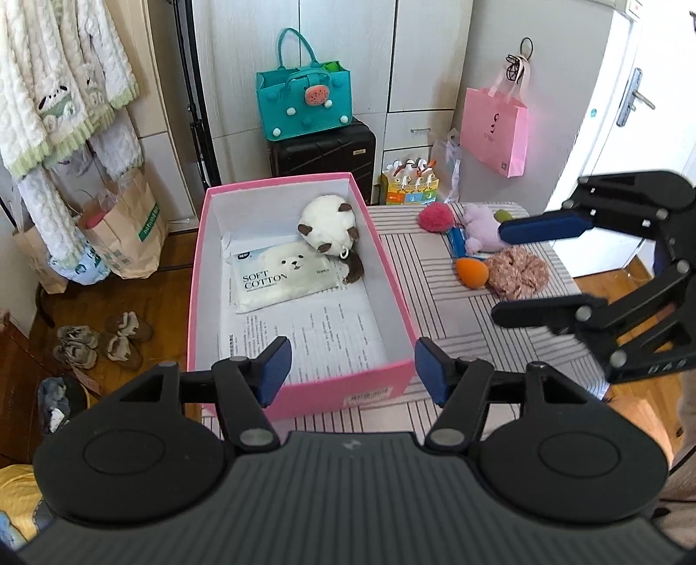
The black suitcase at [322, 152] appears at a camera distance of 100.4 centimetres.
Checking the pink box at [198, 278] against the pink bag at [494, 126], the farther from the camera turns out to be the pink bag.
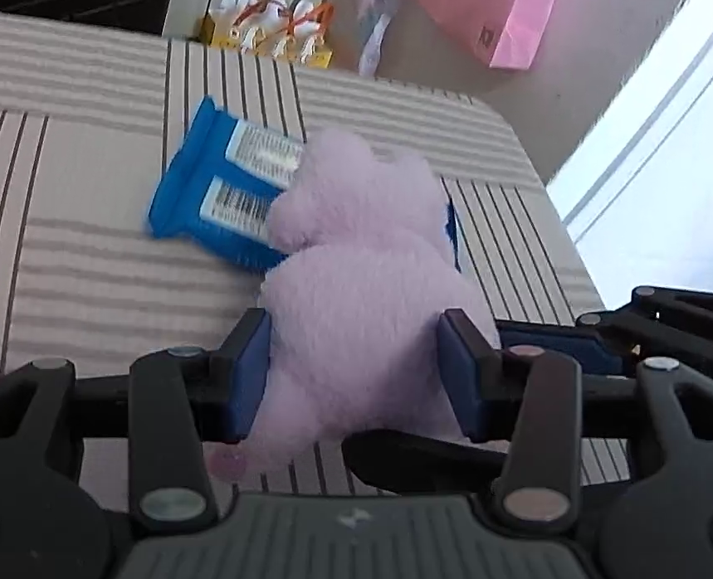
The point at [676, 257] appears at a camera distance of 114.3 centimetres.
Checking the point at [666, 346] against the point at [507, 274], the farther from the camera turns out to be the point at [507, 274].
